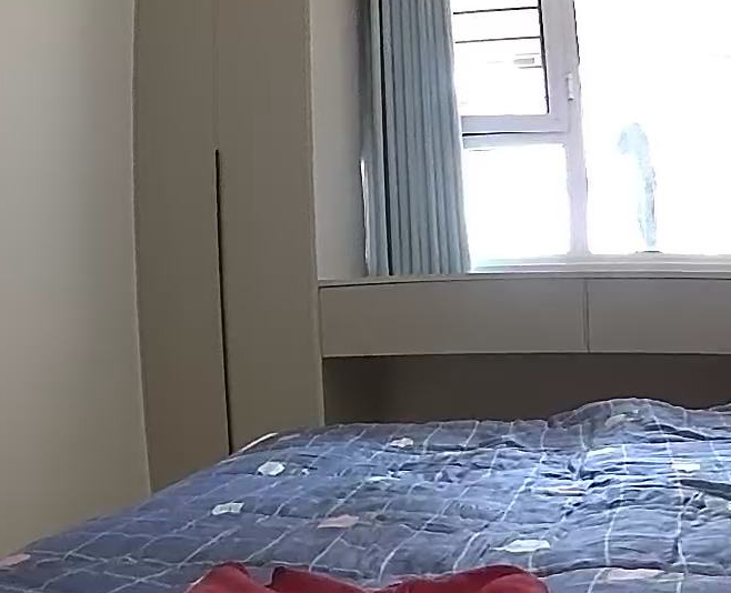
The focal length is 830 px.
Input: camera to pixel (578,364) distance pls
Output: around 83.2 inches
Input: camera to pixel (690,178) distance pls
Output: around 97.5 inches
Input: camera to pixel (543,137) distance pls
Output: around 104.4 inches
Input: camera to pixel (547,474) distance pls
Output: around 43.2 inches
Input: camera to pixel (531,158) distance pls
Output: around 104.5 inches
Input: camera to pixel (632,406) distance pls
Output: around 55.6 inches
